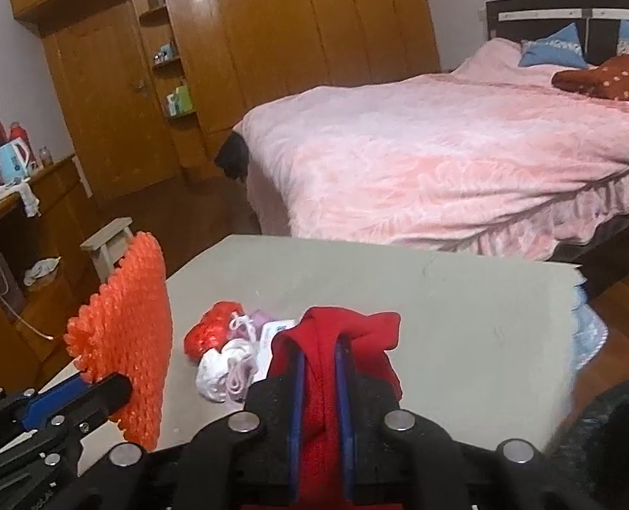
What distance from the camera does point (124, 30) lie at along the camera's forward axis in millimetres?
2893

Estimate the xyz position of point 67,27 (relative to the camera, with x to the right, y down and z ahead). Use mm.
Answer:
(-2421, -2204, 2669)

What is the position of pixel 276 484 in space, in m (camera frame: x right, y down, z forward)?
(-0.007, 0.045, 0.065)

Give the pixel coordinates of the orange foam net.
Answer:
(131,335)

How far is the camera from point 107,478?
0.057m

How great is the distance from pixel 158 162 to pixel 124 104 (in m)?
0.696

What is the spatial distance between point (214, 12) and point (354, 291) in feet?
10.125

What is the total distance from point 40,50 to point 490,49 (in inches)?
155.15

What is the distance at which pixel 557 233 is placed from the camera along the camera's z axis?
0.807 m

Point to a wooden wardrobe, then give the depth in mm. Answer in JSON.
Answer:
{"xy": [256, 10], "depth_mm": 2715}

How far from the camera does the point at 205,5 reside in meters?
2.576

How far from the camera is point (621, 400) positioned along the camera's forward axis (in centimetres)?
22.1

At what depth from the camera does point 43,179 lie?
1627 mm

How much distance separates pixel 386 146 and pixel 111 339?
2.502 ft

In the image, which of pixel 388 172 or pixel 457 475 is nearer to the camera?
pixel 457 475

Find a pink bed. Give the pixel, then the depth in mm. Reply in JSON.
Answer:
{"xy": [475, 160], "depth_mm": 758}

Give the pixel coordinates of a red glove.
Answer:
(319, 410)

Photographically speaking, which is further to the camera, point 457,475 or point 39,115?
point 39,115

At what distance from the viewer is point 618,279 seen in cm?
95.9

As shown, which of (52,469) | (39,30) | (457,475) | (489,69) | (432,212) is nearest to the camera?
(457,475)

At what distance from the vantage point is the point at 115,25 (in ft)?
9.326
